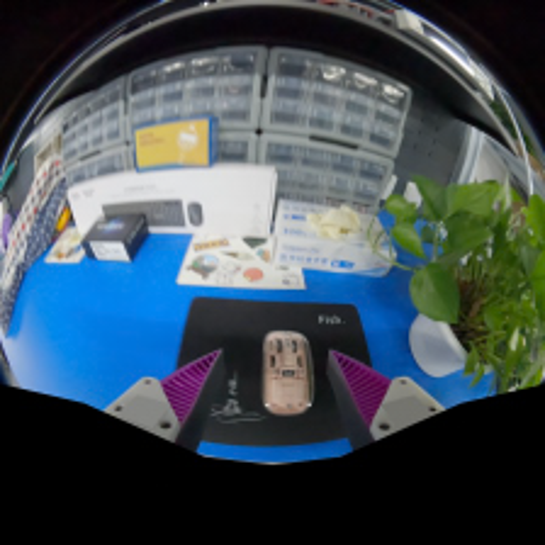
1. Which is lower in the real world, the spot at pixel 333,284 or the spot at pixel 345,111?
The spot at pixel 333,284
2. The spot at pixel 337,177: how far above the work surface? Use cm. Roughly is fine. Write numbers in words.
Twelve centimetres
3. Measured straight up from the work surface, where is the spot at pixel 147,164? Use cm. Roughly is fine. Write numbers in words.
Sixteen centimetres
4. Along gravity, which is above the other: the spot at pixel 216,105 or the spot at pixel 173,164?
The spot at pixel 216,105
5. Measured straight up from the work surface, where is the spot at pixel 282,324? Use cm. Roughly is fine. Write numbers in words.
Zero centimetres
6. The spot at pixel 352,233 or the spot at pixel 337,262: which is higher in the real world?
The spot at pixel 352,233
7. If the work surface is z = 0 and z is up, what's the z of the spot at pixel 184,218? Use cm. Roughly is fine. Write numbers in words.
Four centimetres
